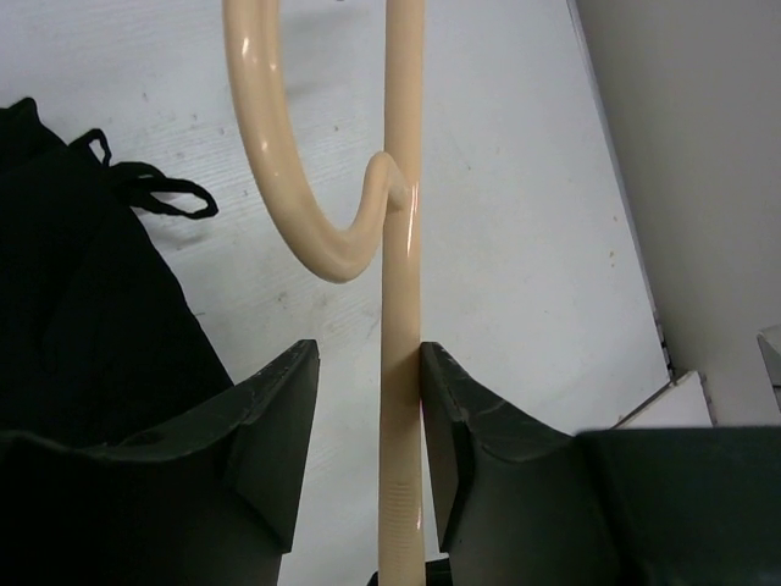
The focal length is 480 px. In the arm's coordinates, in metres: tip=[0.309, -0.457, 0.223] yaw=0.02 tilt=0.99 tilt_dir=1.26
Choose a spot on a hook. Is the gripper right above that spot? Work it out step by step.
Hook: at (287, 184)
Spot straight below the gripper: (375, 351)
Gap right in the picture ≈ -0.042 m
Gap up in the picture ≈ 0.033 m
Picture right, in the arm's axes = (cos(yaw), sin(yaw)) = (cos(0.02), sin(0.02)) = (1.000, 0.020)
Picture up, in the arm's axes = (-sin(yaw), cos(yaw)) = (-0.020, 1.000)
Move = gap right × picture right + gap up × picture up = -0.042 × (1.000, 0.020) + 0.033 × (-0.020, 1.000) = (-0.043, 0.032) m
New position = tip + move = (0.309, -0.457) + (-0.043, 0.032) = (0.266, -0.425) m
Length of the move = √((-0.043)² + 0.032²) = 0.054 m
Lined up (within 0.02 m)? 0.054 ≥ 0.02, so no
